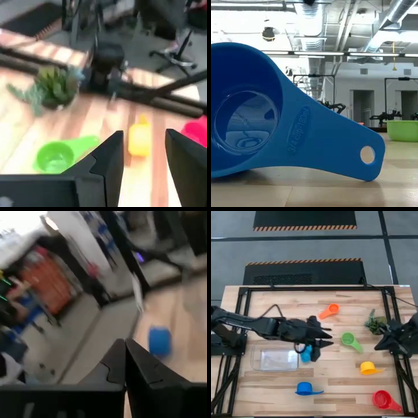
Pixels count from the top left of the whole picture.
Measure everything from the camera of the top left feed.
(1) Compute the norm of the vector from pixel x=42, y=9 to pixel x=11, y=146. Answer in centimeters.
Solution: Looks like 302.2 centimeters.
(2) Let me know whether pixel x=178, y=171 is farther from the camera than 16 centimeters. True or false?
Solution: False.
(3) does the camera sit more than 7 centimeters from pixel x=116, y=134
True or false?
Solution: True.
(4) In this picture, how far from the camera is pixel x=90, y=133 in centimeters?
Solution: 46.8 centimeters or so.
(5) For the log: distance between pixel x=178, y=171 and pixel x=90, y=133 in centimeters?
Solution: approx 39.4 centimeters
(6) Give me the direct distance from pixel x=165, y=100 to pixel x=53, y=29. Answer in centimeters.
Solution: Around 234.4 centimeters.
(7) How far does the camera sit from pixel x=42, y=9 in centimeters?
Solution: 293.6 centimeters.
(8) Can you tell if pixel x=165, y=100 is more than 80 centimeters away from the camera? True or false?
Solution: False.
